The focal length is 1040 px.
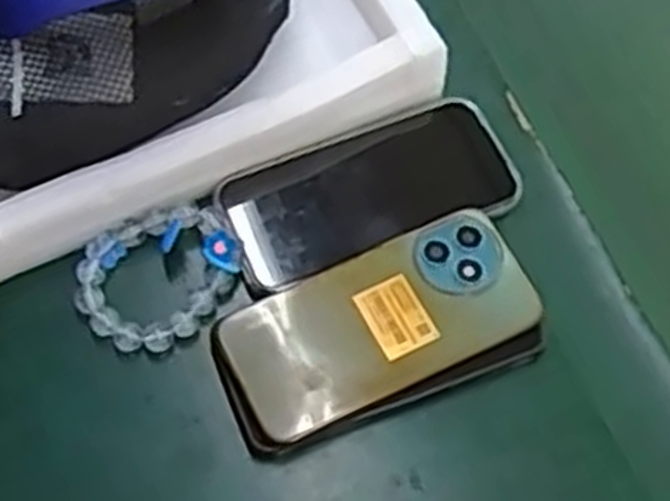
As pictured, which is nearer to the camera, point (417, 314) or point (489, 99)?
point (417, 314)

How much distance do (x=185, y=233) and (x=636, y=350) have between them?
252 mm

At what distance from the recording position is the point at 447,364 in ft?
1.727

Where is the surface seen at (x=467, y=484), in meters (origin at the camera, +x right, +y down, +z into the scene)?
(0.067, 0.119, 0.521)

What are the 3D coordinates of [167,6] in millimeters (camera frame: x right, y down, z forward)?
(-96, -141, 601)

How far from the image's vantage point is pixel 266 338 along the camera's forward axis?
521mm

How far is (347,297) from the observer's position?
21.10 inches

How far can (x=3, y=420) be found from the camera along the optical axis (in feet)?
1.715

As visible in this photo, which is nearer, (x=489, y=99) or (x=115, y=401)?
(x=115, y=401)

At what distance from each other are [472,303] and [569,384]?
7.2cm

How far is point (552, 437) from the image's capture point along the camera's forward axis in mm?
539

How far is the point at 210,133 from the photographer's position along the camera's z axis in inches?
21.52

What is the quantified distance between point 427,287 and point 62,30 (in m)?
0.230

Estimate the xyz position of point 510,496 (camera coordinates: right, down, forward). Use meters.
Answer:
(0.089, 0.124, 0.521)

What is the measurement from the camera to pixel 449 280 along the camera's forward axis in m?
0.544

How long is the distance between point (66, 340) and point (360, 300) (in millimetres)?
156

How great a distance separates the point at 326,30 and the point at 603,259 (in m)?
0.201

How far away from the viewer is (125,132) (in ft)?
1.773

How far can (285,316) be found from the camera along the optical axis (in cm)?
52.8

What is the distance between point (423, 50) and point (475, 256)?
0.119 meters
